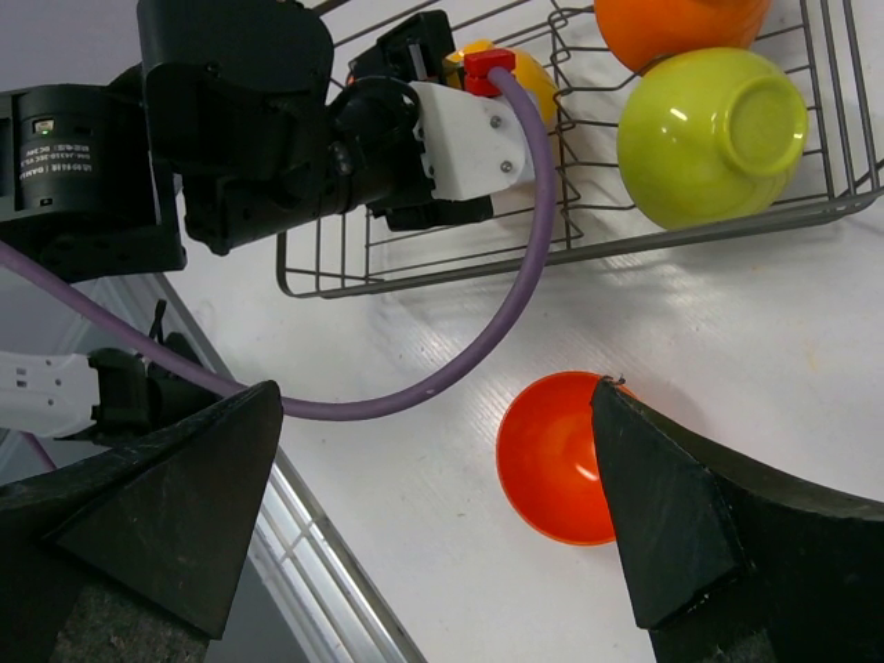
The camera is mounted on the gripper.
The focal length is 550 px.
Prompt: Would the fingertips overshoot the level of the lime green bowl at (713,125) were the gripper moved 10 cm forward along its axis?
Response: no

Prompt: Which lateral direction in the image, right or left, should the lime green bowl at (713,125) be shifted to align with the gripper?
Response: left

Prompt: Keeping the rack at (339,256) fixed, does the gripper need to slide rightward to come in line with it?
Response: no

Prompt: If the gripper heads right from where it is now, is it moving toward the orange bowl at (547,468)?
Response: yes

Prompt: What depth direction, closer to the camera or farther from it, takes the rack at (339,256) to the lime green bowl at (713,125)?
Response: closer

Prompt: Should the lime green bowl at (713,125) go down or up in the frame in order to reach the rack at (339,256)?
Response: down

